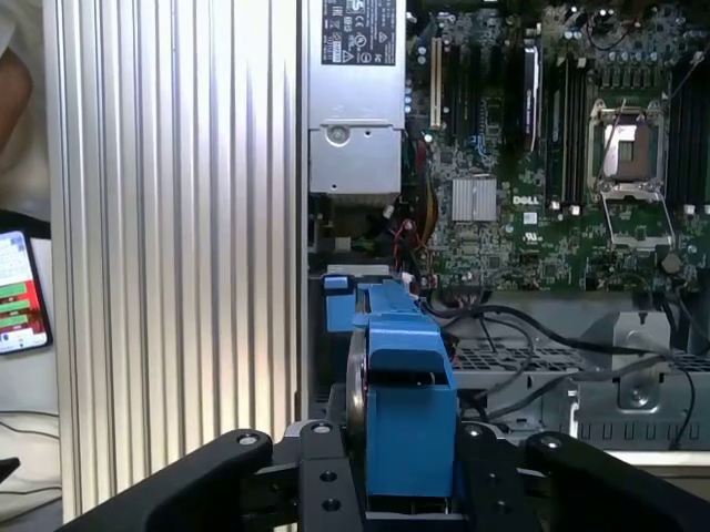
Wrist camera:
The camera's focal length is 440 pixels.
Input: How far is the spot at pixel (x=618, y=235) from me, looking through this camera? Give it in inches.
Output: 17.6 inches.
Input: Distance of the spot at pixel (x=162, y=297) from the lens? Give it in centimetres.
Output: 47.7 centimetres.
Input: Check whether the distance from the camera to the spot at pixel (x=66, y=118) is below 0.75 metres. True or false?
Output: True.
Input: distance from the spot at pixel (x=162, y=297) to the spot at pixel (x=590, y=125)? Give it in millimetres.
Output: 481 millimetres.
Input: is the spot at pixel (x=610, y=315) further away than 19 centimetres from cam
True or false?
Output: True.
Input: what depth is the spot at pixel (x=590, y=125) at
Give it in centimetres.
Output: 43.5 centimetres.
